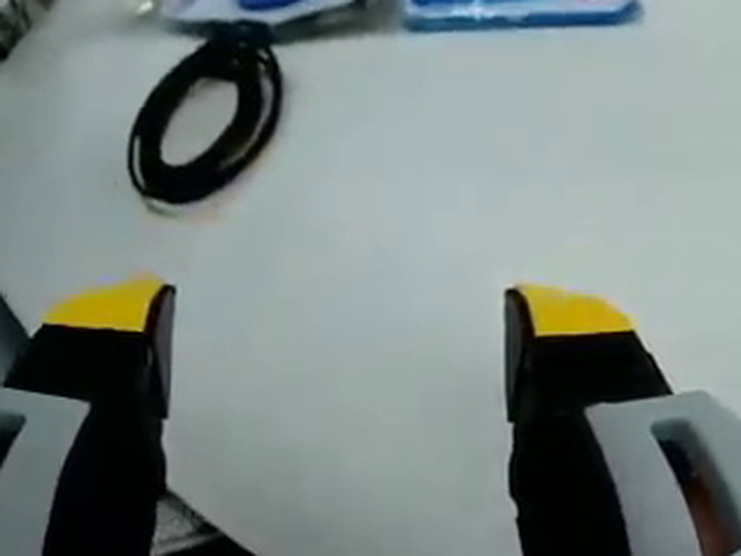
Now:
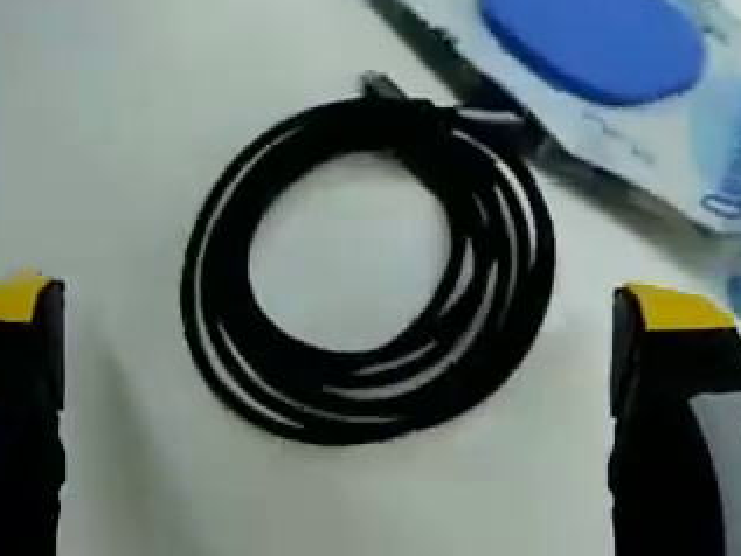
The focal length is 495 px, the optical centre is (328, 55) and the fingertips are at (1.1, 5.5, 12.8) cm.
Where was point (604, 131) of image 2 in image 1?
[306, 4]
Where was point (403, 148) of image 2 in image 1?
[211, 67]
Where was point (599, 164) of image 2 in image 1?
[299, 15]
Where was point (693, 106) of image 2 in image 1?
out of view
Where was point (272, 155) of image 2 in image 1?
[156, 97]
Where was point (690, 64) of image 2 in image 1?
out of view
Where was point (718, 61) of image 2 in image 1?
out of view
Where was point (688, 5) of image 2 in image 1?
out of view
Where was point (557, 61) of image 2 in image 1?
out of view
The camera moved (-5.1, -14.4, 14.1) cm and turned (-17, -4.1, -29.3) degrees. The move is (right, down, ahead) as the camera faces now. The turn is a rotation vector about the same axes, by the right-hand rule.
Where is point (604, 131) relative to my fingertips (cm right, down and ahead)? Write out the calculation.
Match in image 1: (306, 4)
Lens distortion: large, but it mostly cancels out here
Without the rotation = (306, 4) rotated by (17, 4.1, 29.3) degrees = (409, -143)
Disparity in y = -143 − 131 = -274 px
Pixels from centre = -143 − 55 = -198 px
Depth = (focal length × move down − pixels from centre × move ahead) / disparity = (495 × (-14.4) − (-198) × 14.1) / (-274) = (-7128 − (-2791.8)) / (-274) = -4336.2 / (-274) = 15.8 cm
Right of the camera ≈ 10.0 cm
Down from the camera ≈ 2.8 cm
From the fingertips = (right, down, depth) − fingertips = (10.0, 2.8, 15.8) − (1.1, 5.5, 12.8) = (8.9, -2.7, 3.0) cm
If I closed now, would that point be between the fingertips? no
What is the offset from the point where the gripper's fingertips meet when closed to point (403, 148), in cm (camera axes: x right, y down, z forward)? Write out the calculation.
Match in image 1: (211, 67)
Lens distortion: small
Without the rotation = (211, 67) rotated by (17, 4.1, 29.3) degrees = (289, -129)
Disparity in y = -129 − 148 = -277 px
Pixels from centre = -129 − 55 = -184 px
Depth = (focal length × move down − pixels from centre × move ahead) / disparity = (495 × (-14.4) − (-184) × 14.1) / (-277) = (-7128 − (-2594.4)) / (-277) = -4533.6 / (-277) = 16.4 cm
Right of the camera = (x − centre x) × depth / focal length = (403 − 328) × 16.4 / 495 = 2.5 cm
Down from the camera = (y − centre y) × depth / focal length = (148 − 55) × 16.4 / 495 = 3.1 cm
From the fingertips = (right, down, depth) − fingertips = (2.5, 3.1, 16.4) − (1.1, 5.5, 12.8) = (1.4, -2.4, 3.6) cm
If I closed now, would that point be between the fingertips? no
